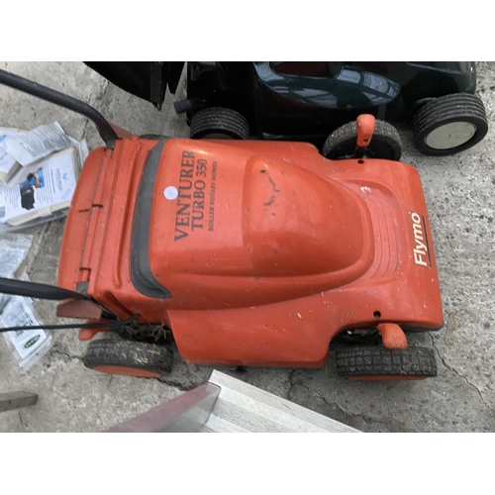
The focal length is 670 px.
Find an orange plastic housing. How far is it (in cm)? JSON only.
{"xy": [251, 247], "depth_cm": 105.2}
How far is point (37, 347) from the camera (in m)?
1.341
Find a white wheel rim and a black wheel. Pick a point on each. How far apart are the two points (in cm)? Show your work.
White wheel rim: pixel (450, 135), depth ~ 134.5 cm
Black wheel: pixel (385, 363), depth ~ 112.6 cm
Offset across the image ~ 45.7 cm
Depth offset = 134.5 - 112.6 = 21.9 cm
Total distance = sqrt(offset across the image**2 + depth offset**2) = sqrt(45.7**2 + 21.9**2) = 50.7 cm
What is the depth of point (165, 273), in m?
1.058
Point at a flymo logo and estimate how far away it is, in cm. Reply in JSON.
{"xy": [420, 241], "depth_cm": 117.0}
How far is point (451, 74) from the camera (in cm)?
124.8
